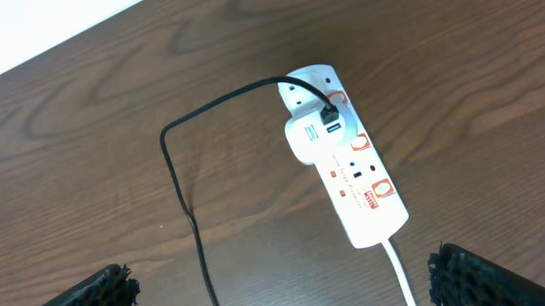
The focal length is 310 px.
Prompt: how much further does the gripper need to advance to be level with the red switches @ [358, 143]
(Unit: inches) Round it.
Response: About 9 in, forward only.

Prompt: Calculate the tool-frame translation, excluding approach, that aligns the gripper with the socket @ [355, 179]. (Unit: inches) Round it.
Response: The sideways and vertical offset from the gripper's axis to the socket @ [355, 179] is 3 in to the right and 3 in down.

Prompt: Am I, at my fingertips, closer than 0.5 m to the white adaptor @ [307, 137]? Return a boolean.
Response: True

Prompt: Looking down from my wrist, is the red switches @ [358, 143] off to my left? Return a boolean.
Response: False

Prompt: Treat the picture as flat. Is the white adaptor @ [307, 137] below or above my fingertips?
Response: The white adaptor @ [307, 137] appears above the fingertips in the picture.

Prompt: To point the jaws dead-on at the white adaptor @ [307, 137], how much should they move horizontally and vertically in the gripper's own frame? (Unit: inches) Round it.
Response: Go 1 in to the right and 1 in down.

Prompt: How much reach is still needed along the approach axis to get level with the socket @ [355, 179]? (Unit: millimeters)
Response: Around 214 mm forward.

